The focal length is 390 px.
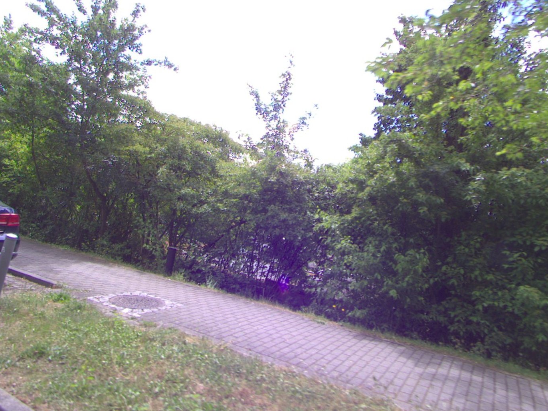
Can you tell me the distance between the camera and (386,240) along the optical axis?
6313 mm

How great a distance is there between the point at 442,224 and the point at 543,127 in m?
3.80

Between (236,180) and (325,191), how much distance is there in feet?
6.80

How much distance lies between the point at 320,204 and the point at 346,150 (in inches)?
63.3

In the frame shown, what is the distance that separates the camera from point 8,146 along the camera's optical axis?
1197 centimetres

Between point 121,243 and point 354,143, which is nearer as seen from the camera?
point 354,143

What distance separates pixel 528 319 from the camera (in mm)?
5222

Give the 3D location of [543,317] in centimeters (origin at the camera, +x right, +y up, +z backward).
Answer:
(366, -146, -533)

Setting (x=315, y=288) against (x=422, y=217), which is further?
(x=315, y=288)

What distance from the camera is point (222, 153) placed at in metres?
10.9

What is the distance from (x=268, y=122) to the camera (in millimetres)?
9527

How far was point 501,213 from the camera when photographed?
6.70 metres

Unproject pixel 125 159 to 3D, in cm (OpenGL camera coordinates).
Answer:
(-419, 126, -1114)

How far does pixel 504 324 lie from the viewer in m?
6.27

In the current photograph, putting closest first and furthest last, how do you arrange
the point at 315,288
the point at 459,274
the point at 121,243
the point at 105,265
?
the point at 459,274, the point at 105,265, the point at 315,288, the point at 121,243

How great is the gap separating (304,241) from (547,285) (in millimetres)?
4235

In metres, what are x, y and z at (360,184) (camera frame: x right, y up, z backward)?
(1.46, 0.35, -6.68)

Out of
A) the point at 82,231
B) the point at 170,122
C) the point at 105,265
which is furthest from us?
the point at 82,231

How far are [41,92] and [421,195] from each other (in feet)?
28.9

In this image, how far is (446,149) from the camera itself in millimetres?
7685

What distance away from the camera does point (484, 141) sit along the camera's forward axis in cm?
639

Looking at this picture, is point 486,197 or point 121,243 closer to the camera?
point 486,197

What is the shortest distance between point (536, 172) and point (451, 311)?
2.47 m
